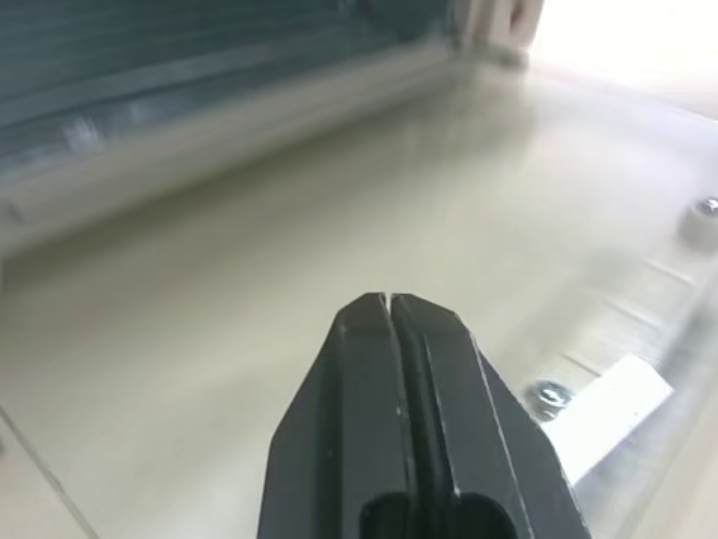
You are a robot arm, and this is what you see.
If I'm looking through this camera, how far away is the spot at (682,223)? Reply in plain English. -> Maybe 8.2 in.
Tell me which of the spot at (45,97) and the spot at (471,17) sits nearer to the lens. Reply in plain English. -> The nearer one is the spot at (45,97).
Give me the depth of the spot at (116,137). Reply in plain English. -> I'd say 6.3 in.
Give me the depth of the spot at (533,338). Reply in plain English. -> I'd say 6.3 in.
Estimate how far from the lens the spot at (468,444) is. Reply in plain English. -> About 2.4 in.
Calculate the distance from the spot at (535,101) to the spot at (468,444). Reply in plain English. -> Close to 10.1 in.
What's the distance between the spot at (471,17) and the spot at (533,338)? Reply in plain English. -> That's roughly 6.5 in.
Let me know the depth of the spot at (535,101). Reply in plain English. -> I'd estimate 11.3 in.
